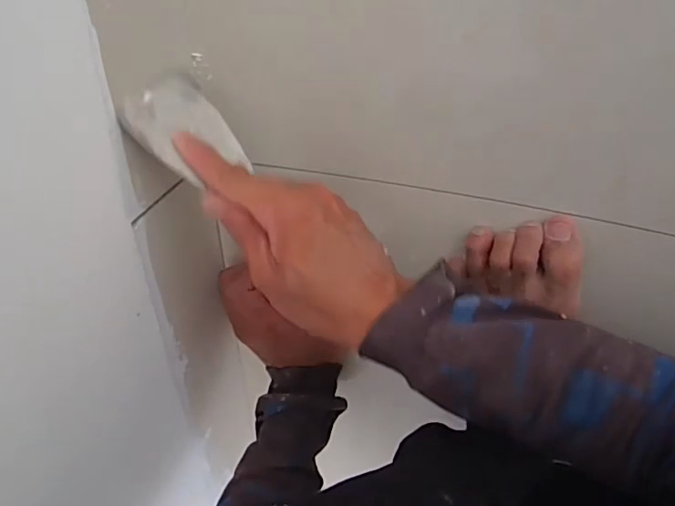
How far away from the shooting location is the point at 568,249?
0.350 meters

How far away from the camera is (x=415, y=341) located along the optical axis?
302 mm

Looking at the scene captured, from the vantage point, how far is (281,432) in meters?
0.447

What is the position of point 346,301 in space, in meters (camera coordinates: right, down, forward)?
(0.005, 0.027, 0.316)

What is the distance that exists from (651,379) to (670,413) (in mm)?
23

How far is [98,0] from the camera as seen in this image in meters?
0.366

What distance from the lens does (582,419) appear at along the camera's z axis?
0.277 m

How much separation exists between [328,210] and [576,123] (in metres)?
0.163

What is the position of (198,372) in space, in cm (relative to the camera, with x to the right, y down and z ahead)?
(-12.1, 10.6, 47.7)

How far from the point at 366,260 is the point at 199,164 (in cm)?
11.6

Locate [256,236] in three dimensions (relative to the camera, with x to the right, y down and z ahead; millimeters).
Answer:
(-48, -10, 330)

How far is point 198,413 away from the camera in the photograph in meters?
0.493

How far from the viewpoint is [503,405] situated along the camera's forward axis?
0.298 metres

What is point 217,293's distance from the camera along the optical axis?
1.565 ft

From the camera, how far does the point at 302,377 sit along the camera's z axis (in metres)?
0.481
